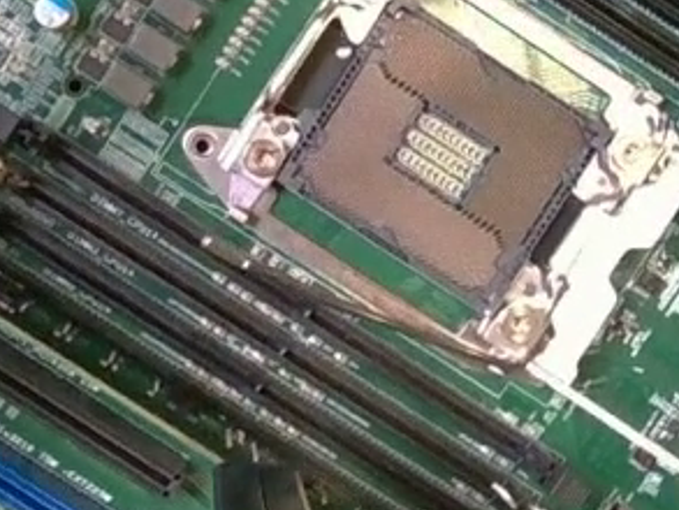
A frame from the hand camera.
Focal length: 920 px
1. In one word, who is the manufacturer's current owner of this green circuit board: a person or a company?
Unknown; the photo can't tell me who owns it.
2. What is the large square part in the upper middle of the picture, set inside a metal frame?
A CPU socket
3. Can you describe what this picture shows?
It is a close-up view of a green computer board with a square component in a metal frame and long dark slots running diagonally beside it.
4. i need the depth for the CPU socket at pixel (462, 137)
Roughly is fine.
approx. 22 cm
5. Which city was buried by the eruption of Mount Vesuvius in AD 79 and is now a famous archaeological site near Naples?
Pompeii was buried by the eruption of Mount Vesuvius in AD 79.
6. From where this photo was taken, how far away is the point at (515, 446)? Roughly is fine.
approx. 22 cm
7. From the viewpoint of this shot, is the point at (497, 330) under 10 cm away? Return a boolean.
false
